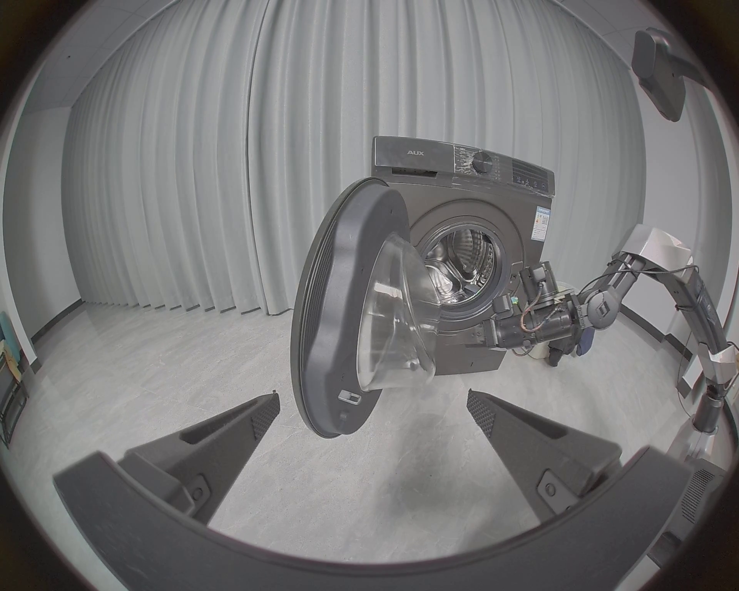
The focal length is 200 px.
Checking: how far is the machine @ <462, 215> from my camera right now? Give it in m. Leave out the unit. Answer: 0.518
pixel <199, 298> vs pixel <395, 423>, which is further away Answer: pixel <199, 298>
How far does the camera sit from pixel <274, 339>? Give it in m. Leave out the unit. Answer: 0.997
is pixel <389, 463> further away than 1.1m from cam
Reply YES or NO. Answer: NO.
